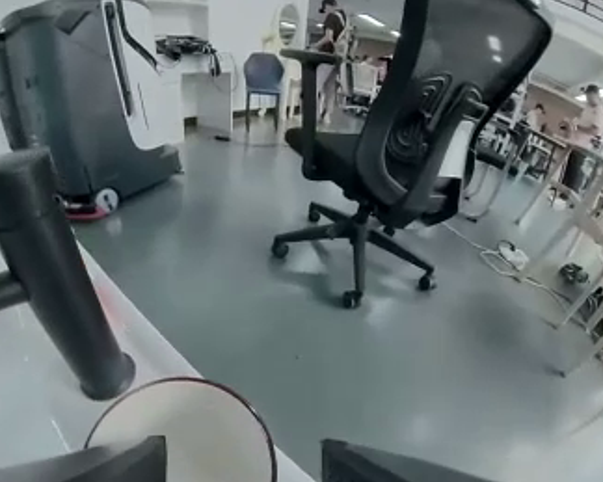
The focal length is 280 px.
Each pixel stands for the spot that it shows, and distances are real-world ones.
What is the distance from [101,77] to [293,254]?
1237mm

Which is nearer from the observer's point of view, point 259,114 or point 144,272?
point 144,272

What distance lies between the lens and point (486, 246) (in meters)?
1.648

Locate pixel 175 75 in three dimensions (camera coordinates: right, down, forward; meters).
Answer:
(-0.956, -1.409, 2.083)

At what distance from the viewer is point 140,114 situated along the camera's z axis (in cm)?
133.9

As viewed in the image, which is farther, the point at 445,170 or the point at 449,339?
the point at 449,339

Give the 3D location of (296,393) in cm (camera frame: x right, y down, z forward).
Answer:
(-0.1, 41.8, 70.6)

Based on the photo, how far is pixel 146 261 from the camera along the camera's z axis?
3.472ft

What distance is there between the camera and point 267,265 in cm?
115.5

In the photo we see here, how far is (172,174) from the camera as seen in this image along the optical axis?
66.17 inches

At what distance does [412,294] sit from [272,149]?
6.147 feet

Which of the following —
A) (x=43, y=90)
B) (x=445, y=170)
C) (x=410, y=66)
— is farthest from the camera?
(x=43, y=90)

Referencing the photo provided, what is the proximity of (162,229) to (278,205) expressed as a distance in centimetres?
65.5

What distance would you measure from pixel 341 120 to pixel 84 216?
4208 millimetres

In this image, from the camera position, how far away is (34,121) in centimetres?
98.7

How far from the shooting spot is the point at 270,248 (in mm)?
1261

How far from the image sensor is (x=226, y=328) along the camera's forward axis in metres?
0.853
